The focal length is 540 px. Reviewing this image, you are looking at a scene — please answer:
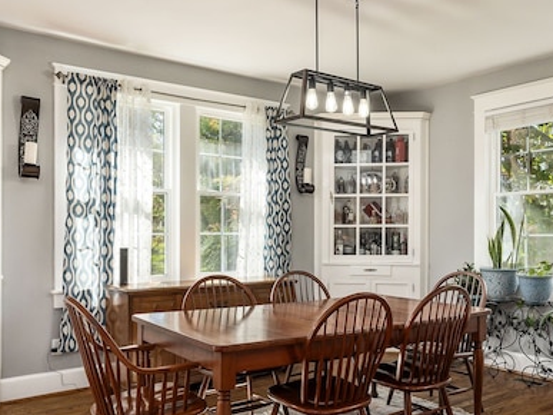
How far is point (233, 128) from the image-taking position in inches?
206

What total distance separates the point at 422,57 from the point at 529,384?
112 inches

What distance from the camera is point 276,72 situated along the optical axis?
511cm

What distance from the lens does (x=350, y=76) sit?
5.17 metres

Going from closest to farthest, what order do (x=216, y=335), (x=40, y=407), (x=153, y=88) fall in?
1. (x=216, y=335)
2. (x=40, y=407)
3. (x=153, y=88)

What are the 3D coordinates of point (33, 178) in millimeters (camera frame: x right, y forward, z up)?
(-1800, 4231, 212)

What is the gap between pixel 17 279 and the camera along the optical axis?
4163mm

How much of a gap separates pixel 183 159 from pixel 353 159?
180 centimetres

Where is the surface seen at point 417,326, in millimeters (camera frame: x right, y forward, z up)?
(739, 2756, -622)

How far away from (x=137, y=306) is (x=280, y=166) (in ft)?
6.57

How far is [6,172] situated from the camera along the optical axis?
415 centimetres

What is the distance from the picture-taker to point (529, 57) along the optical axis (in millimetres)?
4543

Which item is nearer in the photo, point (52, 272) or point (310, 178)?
point (52, 272)

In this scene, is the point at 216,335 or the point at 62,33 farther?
the point at 62,33

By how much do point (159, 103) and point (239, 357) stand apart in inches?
121

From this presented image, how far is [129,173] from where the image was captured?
455cm

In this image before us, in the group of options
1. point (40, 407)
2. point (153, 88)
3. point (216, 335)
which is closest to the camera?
point (216, 335)

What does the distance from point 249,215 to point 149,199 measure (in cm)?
97

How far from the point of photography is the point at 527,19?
372 centimetres

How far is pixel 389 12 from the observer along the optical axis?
366cm

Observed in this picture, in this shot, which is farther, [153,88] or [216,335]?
[153,88]

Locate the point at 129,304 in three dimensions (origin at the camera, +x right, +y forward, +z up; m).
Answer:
(-1.07, 4.06, -0.71)

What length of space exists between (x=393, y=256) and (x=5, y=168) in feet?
11.6
